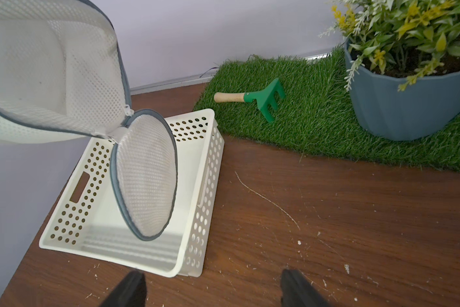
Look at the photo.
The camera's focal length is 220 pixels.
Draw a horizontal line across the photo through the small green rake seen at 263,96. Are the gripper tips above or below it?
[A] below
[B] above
[A] below
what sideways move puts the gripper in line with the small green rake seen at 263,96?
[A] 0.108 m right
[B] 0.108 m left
[A] 0.108 m right
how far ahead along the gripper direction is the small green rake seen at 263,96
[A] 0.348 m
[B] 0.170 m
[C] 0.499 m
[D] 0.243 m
[A] 0.348 m
